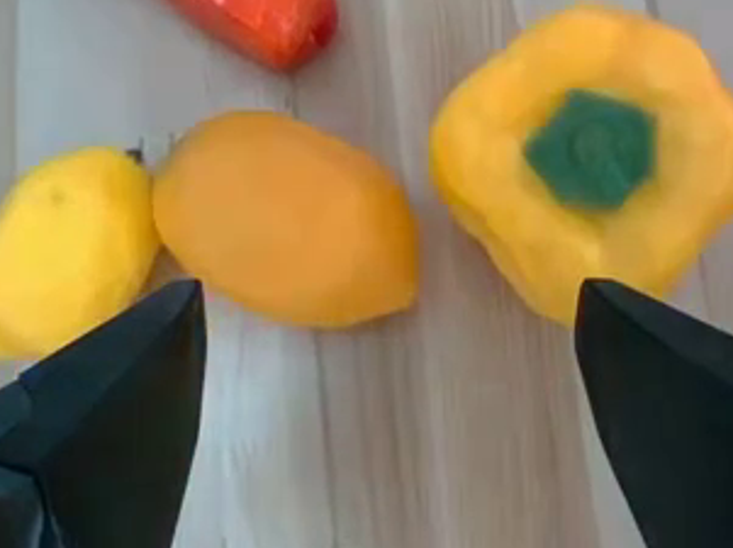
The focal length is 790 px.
**Which side edge of the frame is the lemon closest to: right or left? Format: JSON**
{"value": "left"}

**If you cut the photo vertically between the yellow pepper seen at [595, 154] and the lemon, would the lemon be on the right-hand piece? Format: JSON**
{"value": "no"}

**Within the frame, could more equal-width items be lined up side by side to the right of the yellow pepper seen at [595, 154] than to its left? Format: JSON**
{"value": "no"}

**If pixels are streamed from the bottom row upward, does the yellow pepper seen at [595, 154] arrive after the lemon? Format: JSON**
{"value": "yes"}

